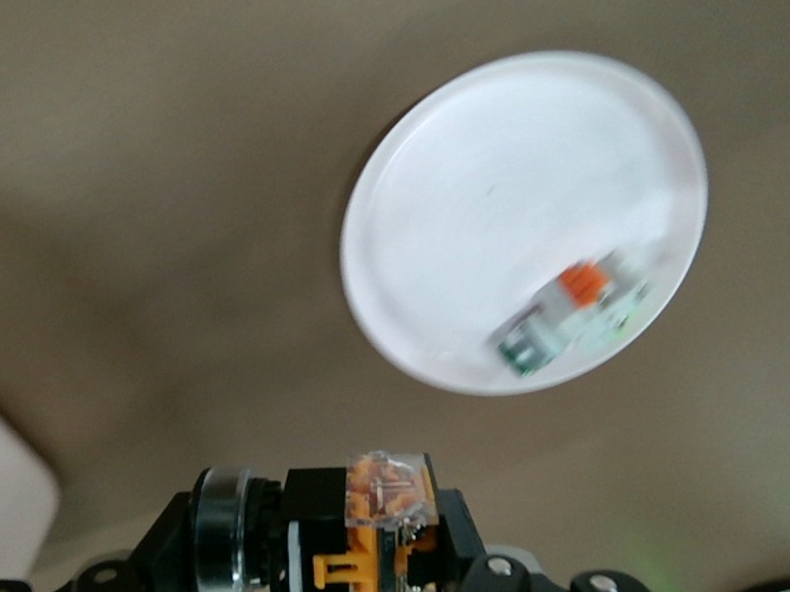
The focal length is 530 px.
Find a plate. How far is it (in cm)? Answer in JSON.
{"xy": [544, 163], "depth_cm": 27.0}
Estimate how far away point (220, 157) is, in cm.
27.1
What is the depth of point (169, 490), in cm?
39.3
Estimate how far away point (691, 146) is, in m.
0.26
